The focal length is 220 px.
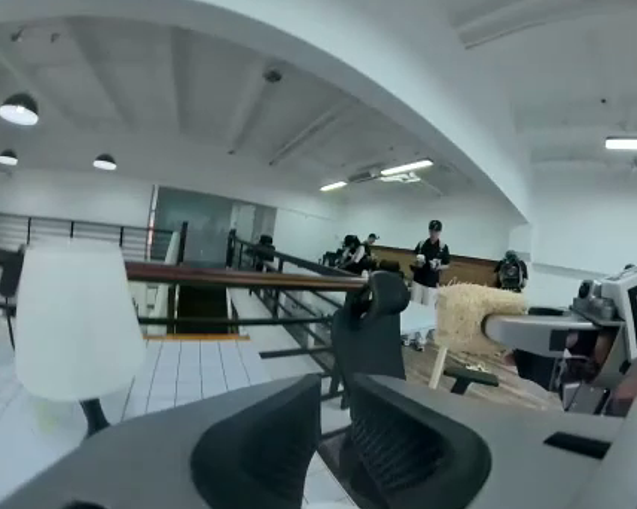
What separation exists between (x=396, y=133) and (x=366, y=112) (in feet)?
2.54

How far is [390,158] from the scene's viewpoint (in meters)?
4.79

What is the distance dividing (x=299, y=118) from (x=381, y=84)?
3.43 metres

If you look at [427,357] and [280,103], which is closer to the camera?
[427,357]

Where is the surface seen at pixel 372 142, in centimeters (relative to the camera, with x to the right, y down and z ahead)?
(107.6, -229.8, 425.2)

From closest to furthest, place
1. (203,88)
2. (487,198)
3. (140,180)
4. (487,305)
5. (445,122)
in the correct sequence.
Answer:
1. (487,305)
2. (445,122)
3. (203,88)
4. (487,198)
5. (140,180)

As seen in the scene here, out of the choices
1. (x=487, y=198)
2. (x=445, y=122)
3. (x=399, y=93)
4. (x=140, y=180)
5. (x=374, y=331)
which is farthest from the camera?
(x=140, y=180)

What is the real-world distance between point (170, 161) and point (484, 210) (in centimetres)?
764.0

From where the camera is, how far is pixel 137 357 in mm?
289

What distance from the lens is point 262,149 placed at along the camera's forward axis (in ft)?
18.82

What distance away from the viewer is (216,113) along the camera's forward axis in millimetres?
4179

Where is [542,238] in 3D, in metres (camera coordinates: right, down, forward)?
(3.842, -0.322, 2.856)

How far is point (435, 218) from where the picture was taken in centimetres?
492.8

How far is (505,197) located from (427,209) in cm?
287.0

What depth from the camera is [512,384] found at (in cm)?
195.6

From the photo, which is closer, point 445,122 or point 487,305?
point 487,305

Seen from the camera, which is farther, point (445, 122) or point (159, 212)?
point (159, 212)

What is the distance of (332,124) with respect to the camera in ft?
12.69

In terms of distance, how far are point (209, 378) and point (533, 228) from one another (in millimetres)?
4805

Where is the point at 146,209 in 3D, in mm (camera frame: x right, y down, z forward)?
(-4582, -1244, 5229)

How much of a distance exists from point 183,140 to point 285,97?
359.8cm

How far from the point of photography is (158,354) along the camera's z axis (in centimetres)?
61.5

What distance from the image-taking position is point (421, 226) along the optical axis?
17.078 feet
